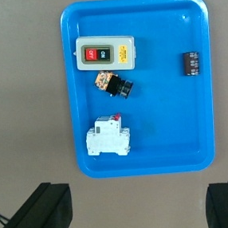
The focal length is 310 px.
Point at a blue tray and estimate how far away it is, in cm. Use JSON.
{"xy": [200, 127], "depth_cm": 61.1}
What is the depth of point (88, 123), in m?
0.601
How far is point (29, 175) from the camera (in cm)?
62.5
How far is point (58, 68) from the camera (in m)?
0.590
